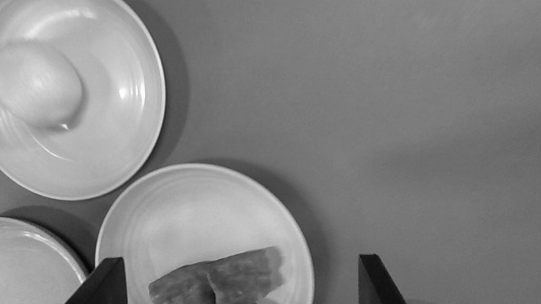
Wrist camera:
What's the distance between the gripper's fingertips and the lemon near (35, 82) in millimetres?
251 mm
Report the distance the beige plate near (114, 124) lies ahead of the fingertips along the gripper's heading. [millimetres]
198 mm
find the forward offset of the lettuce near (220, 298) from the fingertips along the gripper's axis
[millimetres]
161 mm
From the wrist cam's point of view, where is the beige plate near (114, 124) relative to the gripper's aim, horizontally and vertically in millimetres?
127 mm to the left / 30 mm up
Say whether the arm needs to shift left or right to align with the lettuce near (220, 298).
left
